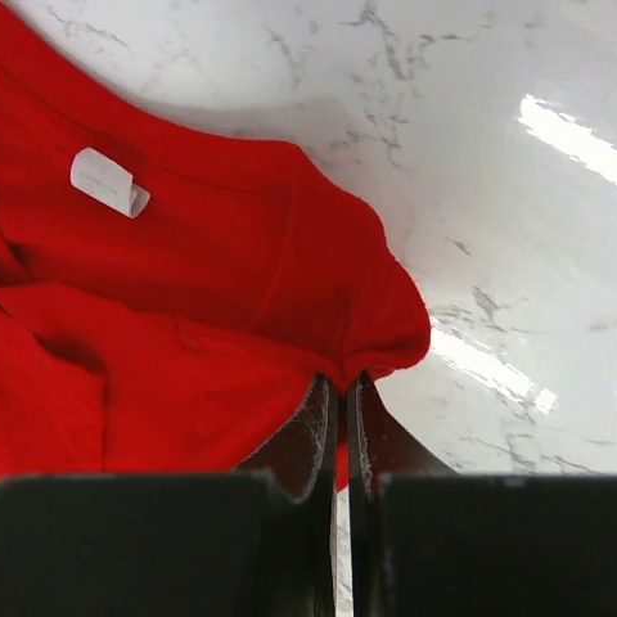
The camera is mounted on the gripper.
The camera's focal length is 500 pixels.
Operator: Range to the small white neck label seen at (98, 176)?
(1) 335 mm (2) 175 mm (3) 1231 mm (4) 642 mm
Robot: 2
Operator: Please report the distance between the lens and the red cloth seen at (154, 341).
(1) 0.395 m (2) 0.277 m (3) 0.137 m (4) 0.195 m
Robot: 4
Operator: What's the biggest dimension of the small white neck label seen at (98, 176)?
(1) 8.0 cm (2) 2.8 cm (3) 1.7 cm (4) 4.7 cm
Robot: 2
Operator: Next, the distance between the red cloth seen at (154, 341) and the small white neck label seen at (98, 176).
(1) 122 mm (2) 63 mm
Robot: 2
